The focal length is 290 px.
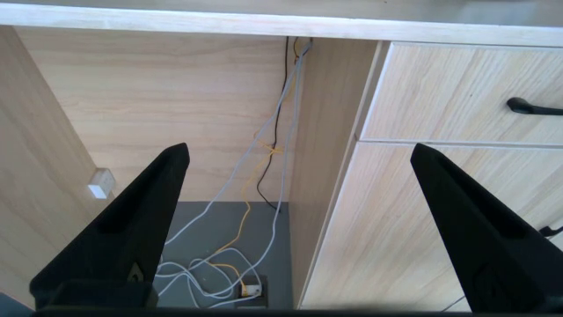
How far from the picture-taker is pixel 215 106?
909 millimetres

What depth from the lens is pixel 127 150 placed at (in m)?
1.031

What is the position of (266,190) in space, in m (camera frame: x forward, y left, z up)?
(1.212, 0.077, -0.092)

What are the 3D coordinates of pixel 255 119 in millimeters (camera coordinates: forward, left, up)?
(946, 94, 156)

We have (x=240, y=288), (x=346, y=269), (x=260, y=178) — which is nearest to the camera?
(x=346, y=269)

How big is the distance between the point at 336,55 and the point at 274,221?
0.843 metres

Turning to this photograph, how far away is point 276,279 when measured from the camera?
41.86 inches

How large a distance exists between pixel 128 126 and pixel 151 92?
167mm

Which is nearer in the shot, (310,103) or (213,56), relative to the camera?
(310,103)

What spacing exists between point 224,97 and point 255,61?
0.152 metres

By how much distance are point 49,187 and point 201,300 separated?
1.920 feet

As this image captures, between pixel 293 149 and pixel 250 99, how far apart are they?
243mm

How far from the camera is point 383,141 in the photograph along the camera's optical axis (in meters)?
0.364

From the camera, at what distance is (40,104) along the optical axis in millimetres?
812

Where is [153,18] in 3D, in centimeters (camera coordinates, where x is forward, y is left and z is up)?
(24.5, 11.1, 12.5)

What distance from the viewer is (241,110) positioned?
3.015ft

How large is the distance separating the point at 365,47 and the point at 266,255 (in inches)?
36.51

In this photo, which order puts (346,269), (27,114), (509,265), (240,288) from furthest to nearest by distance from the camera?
1. (240,288)
2. (27,114)
3. (346,269)
4. (509,265)

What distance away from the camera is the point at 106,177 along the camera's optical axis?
1071mm

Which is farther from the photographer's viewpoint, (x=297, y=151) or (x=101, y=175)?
(x=101, y=175)

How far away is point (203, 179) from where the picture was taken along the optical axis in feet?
3.780

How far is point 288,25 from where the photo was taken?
0.252 metres
